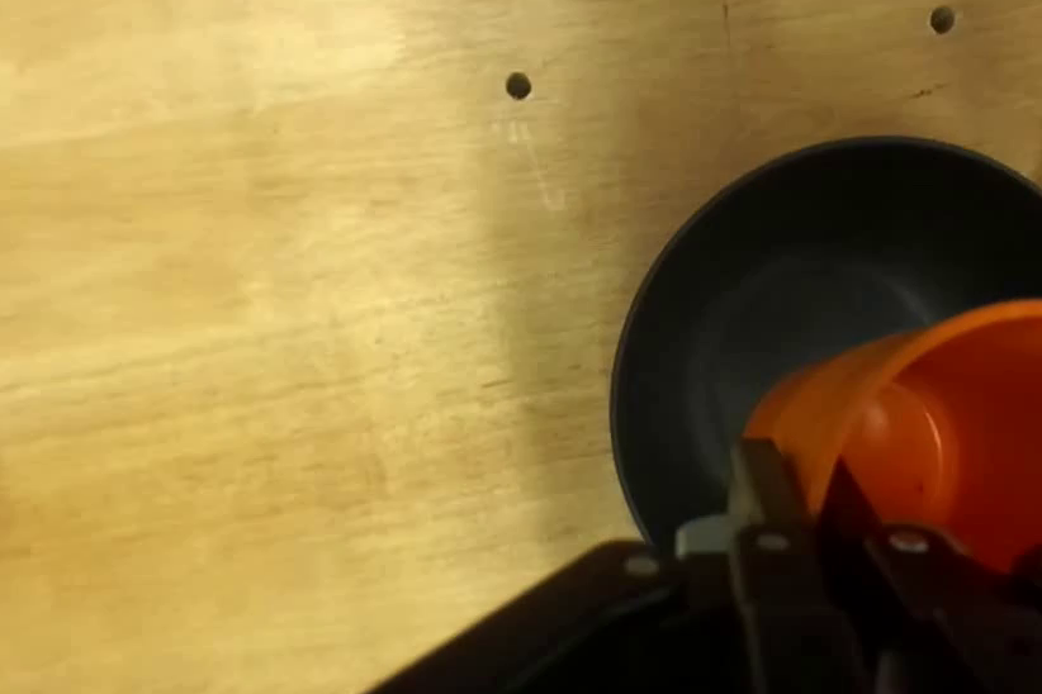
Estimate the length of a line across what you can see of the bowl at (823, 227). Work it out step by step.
Real size ≈ 15.5 cm
Edge pixels: (609, 413), (1036, 186)
Size in the image = √((1036 - 609)² + (413 - 186)²) = 484 px
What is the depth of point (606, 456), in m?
0.38
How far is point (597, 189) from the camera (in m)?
0.36
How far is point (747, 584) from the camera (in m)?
0.12
